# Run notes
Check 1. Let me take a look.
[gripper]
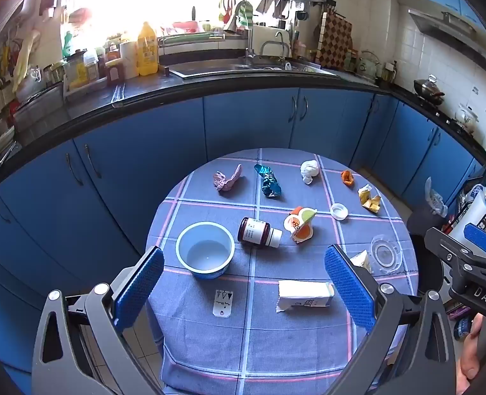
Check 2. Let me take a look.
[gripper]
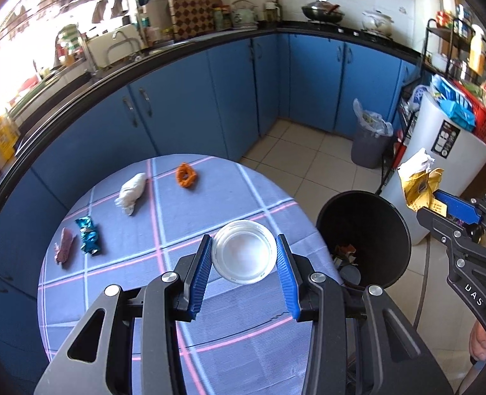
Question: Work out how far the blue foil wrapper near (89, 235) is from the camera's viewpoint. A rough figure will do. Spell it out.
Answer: twenty-six centimetres

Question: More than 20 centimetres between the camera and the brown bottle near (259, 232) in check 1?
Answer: yes

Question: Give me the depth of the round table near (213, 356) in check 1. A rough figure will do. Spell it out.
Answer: twenty centimetres

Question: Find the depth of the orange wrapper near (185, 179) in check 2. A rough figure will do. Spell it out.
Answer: thirty-four centimetres

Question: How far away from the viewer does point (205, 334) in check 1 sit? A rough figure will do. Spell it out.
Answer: twenty-two centimetres

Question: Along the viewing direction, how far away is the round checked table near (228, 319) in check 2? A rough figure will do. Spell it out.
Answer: twenty centimetres

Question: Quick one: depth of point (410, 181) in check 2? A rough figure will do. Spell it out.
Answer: eleven centimetres

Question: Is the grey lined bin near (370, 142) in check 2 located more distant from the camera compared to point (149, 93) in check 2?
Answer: yes

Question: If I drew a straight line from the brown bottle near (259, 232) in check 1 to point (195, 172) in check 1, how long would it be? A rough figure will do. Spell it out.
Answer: twenty-four centimetres

